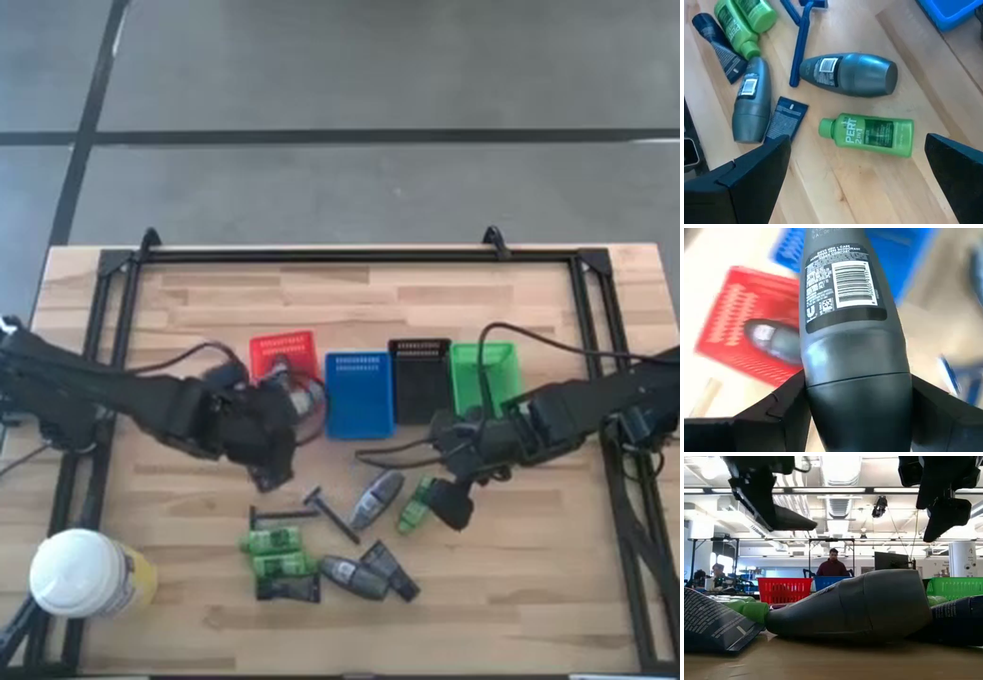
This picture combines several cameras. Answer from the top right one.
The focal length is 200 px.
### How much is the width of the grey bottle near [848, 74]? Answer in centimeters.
4.2cm

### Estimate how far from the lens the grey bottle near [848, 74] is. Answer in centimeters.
19.8cm

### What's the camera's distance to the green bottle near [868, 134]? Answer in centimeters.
20.1cm

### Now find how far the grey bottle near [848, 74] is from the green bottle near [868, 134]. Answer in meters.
0.062m

